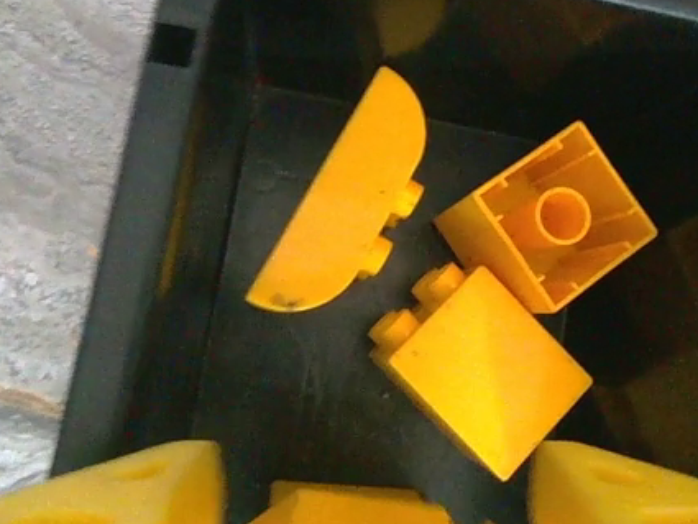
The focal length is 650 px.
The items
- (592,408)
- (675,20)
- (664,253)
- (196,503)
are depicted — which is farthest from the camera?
(592,408)

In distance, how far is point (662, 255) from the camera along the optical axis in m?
0.142

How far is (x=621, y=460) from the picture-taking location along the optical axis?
0.269 ft

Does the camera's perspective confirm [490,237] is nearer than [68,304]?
Yes

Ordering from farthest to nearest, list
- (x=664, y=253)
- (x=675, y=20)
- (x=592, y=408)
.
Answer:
1. (x=592, y=408)
2. (x=664, y=253)
3. (x=675, y=20)

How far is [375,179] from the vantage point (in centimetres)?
14.8

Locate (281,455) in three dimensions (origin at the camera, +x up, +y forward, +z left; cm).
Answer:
(-5.1, 17.1, 1.8)

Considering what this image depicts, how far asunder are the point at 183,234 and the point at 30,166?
0.086 meters

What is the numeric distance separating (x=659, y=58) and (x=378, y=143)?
6.2 cm

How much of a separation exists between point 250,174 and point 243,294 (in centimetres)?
3.3

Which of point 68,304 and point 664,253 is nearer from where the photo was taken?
point 664,253

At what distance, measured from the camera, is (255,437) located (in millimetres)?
171

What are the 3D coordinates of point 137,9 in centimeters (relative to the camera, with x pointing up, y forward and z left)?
(7.2, 18.1, 6.0)

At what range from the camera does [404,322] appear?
0.150 m

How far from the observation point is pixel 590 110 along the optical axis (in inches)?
6.16

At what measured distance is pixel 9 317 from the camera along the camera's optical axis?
6.71 inches

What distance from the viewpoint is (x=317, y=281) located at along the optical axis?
0.145 metres

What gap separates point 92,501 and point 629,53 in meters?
0.122

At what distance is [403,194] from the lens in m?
0.153

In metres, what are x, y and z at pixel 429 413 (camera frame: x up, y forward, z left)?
(-0.036, 0.156, -0.019)

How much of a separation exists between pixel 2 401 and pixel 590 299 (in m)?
0.156

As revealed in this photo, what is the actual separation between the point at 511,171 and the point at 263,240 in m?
0.070

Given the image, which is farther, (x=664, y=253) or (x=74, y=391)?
(x=664, y=253)
